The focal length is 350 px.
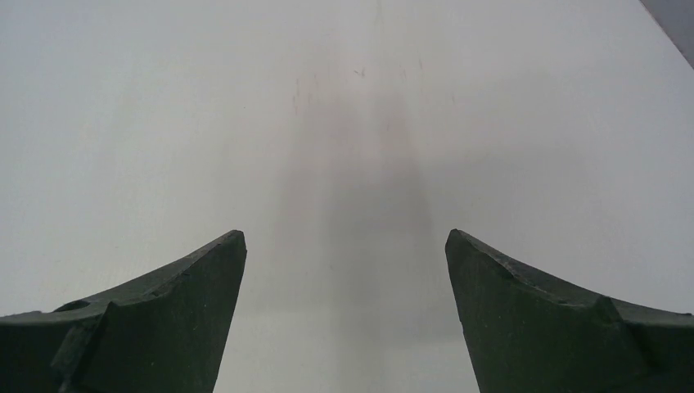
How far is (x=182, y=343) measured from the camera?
92 millimetres

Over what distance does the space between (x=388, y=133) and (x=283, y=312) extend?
0.15 metres

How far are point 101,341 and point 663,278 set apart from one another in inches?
10.33

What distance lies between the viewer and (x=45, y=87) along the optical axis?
33.4 cm

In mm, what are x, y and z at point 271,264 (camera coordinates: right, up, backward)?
(-51, -44, -227)

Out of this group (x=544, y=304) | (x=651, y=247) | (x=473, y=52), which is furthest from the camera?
(x=473, y=52)

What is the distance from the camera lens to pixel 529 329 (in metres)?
0.08

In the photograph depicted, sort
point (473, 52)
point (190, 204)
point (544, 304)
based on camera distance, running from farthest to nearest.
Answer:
point (473, 52) > point (190, 204) > point (544, 304)

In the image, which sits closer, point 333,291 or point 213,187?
point 333,291

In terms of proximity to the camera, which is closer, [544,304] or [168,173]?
[544,304]

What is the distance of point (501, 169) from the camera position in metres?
0.24

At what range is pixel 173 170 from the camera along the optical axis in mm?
271

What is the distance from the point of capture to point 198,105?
0.30m

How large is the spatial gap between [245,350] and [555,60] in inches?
12.36

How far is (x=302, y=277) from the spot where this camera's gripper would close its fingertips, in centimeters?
8.4

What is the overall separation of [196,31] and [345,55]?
0.527 feet

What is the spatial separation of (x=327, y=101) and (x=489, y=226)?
0.518 feet

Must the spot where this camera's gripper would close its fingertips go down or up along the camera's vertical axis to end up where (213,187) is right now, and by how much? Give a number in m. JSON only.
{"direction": "up", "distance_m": 0.023}

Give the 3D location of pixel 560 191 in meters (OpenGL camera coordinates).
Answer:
(0.138, 0.003, -0.230)

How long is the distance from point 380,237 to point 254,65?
0.20 m

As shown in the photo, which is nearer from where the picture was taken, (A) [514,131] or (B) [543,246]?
(B) [543,246]

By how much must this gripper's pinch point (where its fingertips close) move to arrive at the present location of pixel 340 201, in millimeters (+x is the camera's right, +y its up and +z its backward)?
(-5, 13, -94)

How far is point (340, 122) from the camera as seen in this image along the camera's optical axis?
27.7cm

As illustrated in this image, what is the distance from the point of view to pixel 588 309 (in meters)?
0.07

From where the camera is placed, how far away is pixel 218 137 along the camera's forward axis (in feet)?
0.93

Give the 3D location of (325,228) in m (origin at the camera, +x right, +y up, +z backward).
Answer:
(-0.016, -0.021, -0.235)

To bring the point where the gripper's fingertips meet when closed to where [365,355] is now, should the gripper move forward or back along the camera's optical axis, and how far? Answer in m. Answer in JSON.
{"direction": "forward", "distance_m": 0.046}
